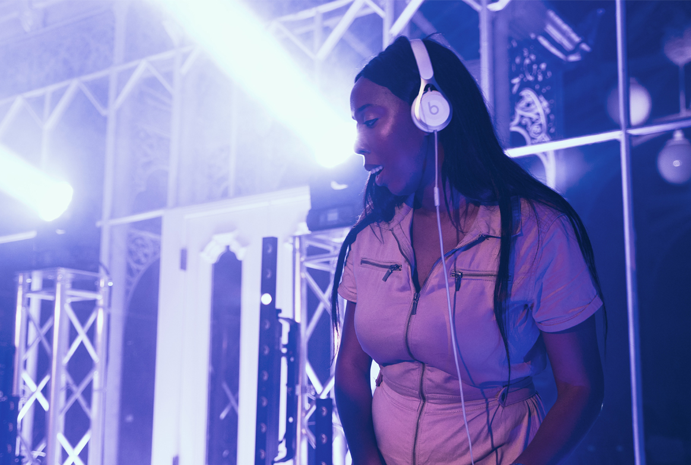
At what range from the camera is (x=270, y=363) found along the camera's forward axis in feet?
9.81

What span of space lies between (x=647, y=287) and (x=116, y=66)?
5.62 metres

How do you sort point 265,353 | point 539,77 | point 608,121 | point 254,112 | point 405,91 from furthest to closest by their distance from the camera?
point 608,121, point 254,112, point 539,77, point 265,353, point 405,91

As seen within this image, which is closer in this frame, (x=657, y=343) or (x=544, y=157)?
(x=544, y=157)

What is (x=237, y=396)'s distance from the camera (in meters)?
4.47

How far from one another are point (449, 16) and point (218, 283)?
9.63ft

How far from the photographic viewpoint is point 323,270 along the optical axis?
4.40m

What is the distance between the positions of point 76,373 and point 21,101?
10.4 ft

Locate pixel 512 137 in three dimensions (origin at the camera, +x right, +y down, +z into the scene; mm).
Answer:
(1134, -645, 3510)

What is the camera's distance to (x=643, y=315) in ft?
14.3

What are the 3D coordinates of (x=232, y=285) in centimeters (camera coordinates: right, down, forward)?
(-100, 47, 457)

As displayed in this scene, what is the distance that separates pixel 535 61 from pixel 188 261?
3.33 m

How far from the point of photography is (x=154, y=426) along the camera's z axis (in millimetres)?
4488

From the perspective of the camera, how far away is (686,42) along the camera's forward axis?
128 inches

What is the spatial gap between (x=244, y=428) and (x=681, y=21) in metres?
4.31

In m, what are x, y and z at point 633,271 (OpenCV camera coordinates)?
(1.59, 0.22, 2.86)

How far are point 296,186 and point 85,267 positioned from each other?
2.06 m

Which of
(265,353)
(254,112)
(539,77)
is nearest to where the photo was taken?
(265,353)

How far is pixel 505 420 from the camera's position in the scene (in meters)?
0.91

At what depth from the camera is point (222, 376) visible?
448cm

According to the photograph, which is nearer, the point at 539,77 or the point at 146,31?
the point at 539,77

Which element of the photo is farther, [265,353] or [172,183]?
[172,183]

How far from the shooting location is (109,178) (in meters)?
5.14
